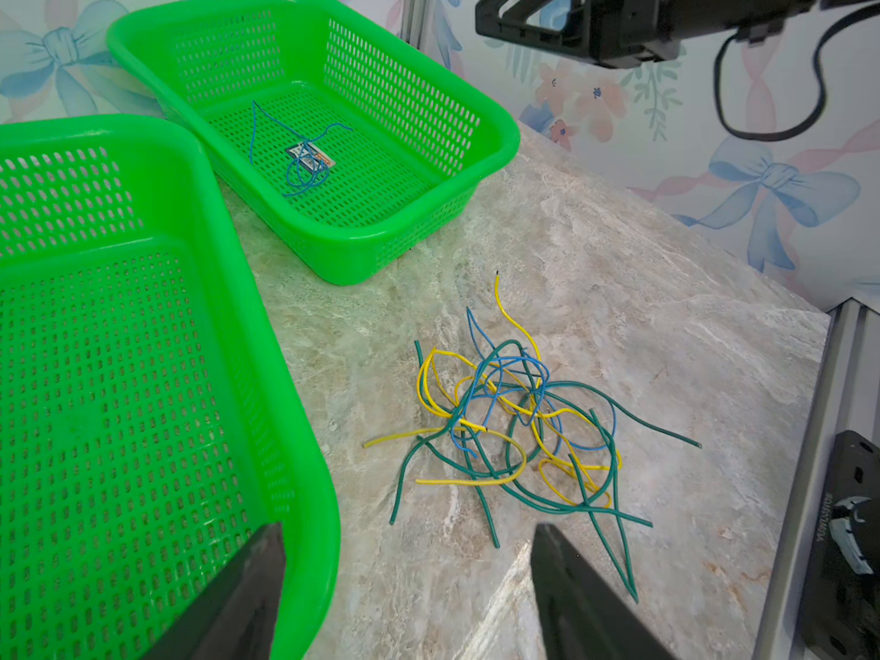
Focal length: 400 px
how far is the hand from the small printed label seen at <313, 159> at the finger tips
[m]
0.441 meters
